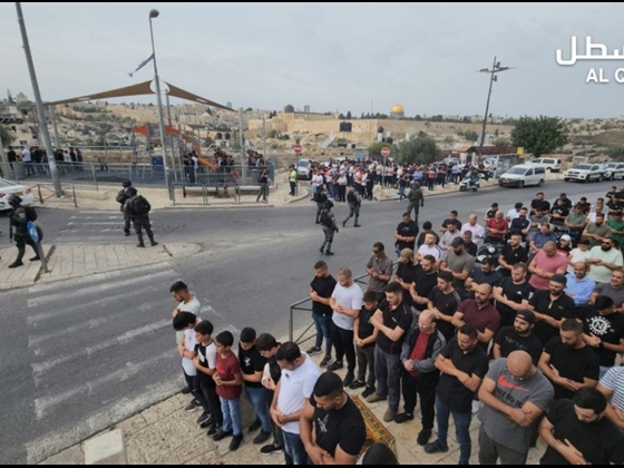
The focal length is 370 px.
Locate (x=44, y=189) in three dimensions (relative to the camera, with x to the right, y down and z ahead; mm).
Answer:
(-13521, -2226, 18579)

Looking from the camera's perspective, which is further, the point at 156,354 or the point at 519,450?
the point at 156,354

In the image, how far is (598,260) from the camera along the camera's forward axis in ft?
20.4

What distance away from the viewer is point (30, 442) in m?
4.39

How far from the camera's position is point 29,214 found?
9.06m

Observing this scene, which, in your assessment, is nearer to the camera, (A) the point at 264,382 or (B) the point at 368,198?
(A) the point at 264,382

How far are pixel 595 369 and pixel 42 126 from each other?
19543 millimetres

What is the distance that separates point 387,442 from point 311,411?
1145mm

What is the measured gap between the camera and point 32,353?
6069 millimetres

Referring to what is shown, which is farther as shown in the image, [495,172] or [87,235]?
[495,172]

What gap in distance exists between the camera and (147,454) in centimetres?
423

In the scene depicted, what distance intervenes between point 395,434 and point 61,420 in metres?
4.21

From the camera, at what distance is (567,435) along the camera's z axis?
2.85 metres

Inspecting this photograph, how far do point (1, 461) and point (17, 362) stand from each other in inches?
82.9

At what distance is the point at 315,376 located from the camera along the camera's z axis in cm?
351

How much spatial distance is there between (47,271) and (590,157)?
68999mm

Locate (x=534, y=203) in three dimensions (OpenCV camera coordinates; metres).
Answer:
(6.16, -0.85, 10.13)

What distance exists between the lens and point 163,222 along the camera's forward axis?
1444 cm

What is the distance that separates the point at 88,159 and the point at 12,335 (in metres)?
29.5

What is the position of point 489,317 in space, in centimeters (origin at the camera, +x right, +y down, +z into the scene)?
(214, 100, 442)

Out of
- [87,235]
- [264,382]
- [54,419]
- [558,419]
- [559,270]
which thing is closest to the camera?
[558,419]

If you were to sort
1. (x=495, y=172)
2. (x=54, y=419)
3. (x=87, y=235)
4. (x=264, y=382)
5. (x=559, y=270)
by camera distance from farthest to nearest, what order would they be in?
(x=495, y=172) → (x=87, y=235) → (x=559, y=270) → (x=54, y=419) → (x=264, y=382)

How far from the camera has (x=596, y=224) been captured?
8.24m
